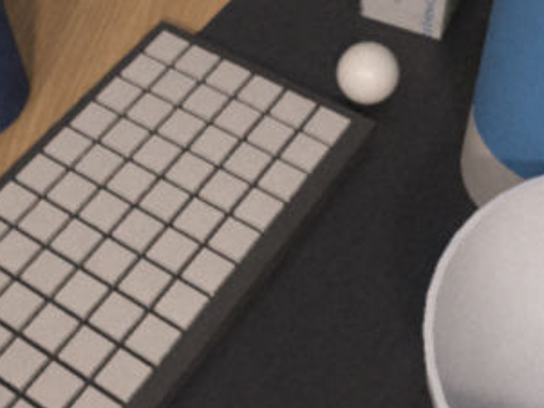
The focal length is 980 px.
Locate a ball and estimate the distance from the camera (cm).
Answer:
(367,73), 46.4 cm

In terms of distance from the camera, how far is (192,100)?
469 mm

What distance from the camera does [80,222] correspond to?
0.429 meters

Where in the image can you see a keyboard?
[31,336]

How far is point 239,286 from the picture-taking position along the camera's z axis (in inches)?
16.24

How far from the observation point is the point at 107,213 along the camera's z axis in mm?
432

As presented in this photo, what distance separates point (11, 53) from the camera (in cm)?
45.9

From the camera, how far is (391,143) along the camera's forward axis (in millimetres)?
473

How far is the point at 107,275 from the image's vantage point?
41.4 cm
